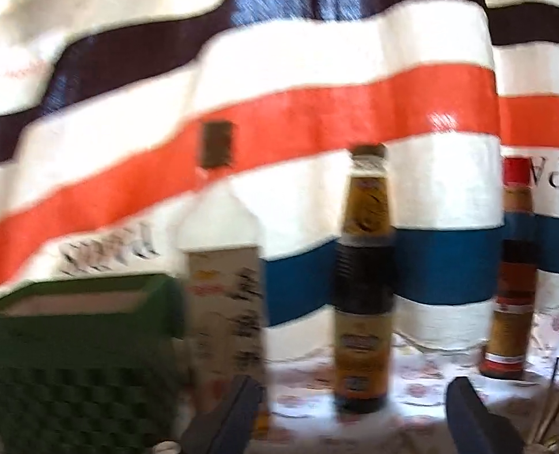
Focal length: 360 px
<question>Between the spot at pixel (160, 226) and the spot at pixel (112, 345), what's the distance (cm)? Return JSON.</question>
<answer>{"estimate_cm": 12.5}</answer>
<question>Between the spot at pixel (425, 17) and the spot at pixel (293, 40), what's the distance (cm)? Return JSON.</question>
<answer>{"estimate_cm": 11.5}</answer>
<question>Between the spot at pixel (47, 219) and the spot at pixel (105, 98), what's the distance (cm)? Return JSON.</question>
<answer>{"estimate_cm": 12.2}</answer>
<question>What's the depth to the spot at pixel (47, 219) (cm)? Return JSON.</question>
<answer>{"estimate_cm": 28.9}</answer>
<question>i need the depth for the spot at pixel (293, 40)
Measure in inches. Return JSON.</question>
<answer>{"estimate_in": 11.2}</answer>
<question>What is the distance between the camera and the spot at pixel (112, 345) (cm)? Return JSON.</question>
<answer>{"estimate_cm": 20.7}</answer>
